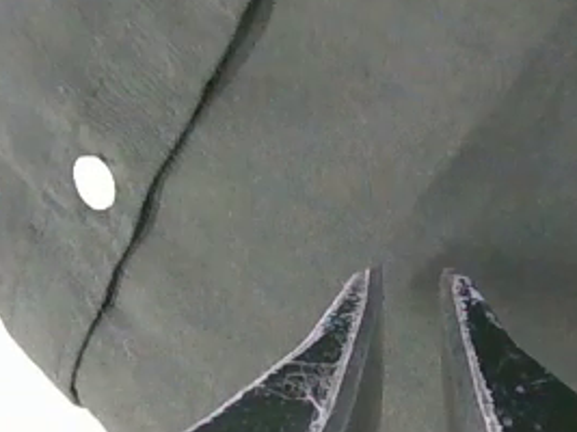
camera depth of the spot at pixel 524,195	15.7 centimeters
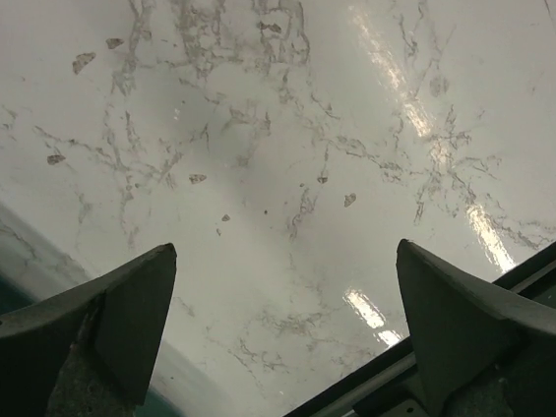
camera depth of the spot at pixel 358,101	24.1 centimeters
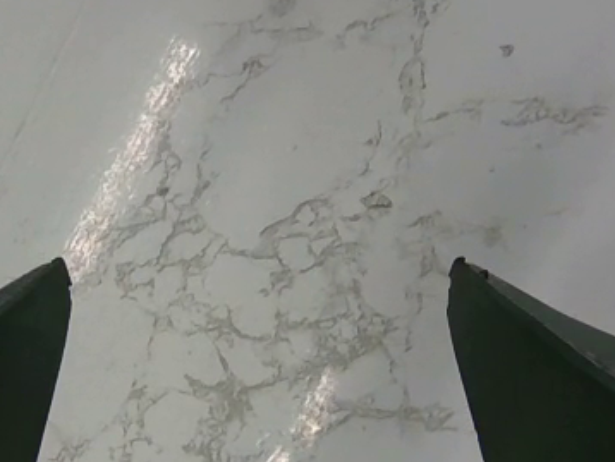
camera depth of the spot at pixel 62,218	31.1 centimeters
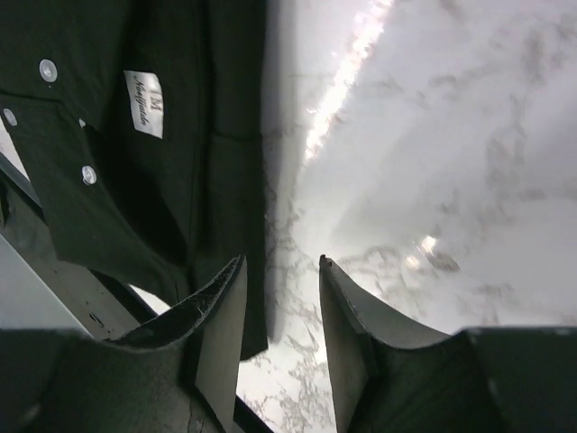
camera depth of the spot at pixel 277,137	17.8 centimeters
